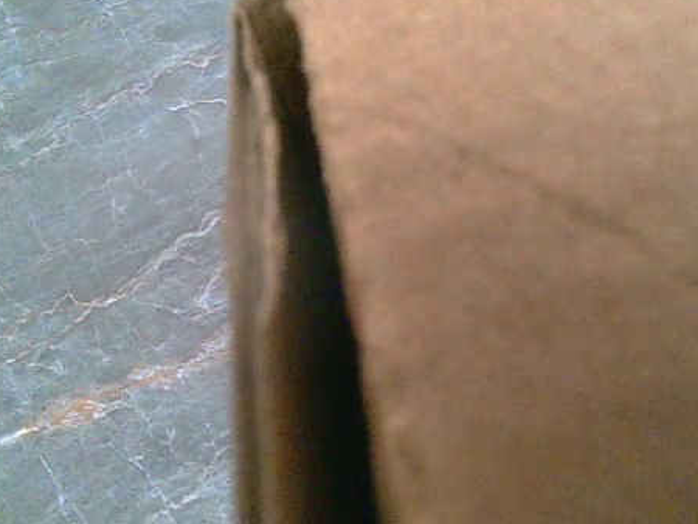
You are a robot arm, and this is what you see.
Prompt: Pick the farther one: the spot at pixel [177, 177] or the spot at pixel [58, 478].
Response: the spot at pixel [177, 177]

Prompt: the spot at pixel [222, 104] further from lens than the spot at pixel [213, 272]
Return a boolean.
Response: true

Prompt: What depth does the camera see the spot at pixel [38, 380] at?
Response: ~180 mm

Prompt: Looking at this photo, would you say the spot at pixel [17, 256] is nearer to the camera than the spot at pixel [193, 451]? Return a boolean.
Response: false

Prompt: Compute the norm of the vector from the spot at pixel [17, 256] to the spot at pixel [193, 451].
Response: ~91 mm

